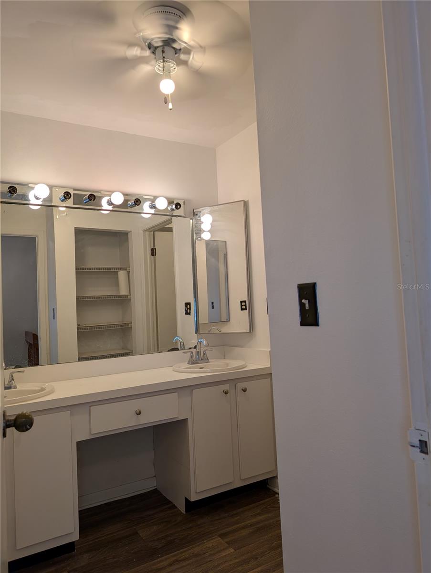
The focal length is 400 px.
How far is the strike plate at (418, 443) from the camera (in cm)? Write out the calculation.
Endpoints: (417, 428), (420, 462)
True span ≈ 6.0 cm
Apparent span = √((420 − 417)² + (462 − 428)²) = 34 px
Distance = focal length × true span / apparent span = 400 × 6.0 / 34 = 70.6 cm
